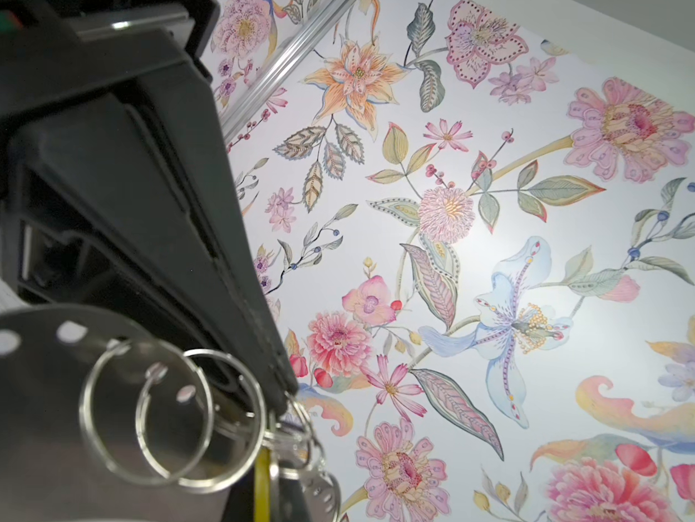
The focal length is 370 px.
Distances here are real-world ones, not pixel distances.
What is the direct line distance between the spot at (544, 252) and the spot at (241, 153)?
61.7 centimeters.
Given the spot at (241, 153) and the spot at (328, 422), return the one closer to the camera.
The spot at (328, 422).
Does the camera see the spot at (141, 282) at a greater distance than the spot at (272, 125)?
No.
how far is the spot at (328, 422) from the spot at (454, 325) in real life
26.8 centimeters.
